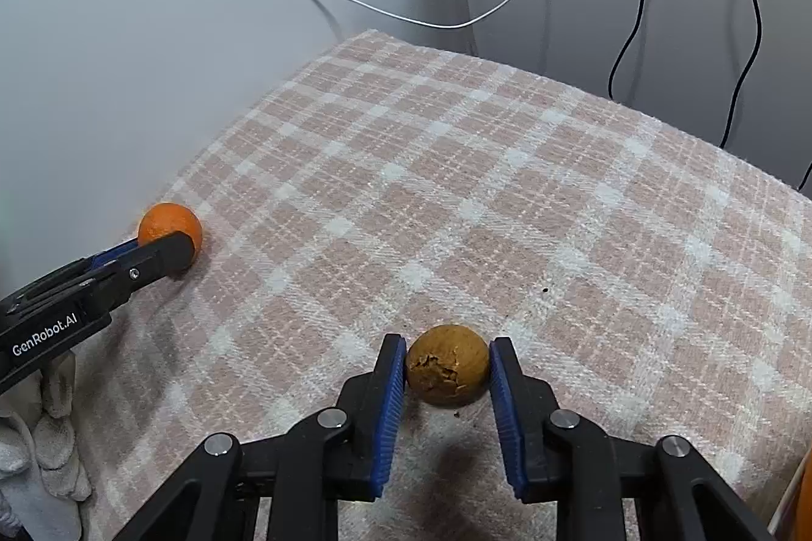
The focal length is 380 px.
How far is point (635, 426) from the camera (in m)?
0.10
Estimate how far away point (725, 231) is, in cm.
13.7
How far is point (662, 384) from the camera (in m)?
0.11
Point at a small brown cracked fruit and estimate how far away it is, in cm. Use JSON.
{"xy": [447, 366], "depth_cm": 10.6}
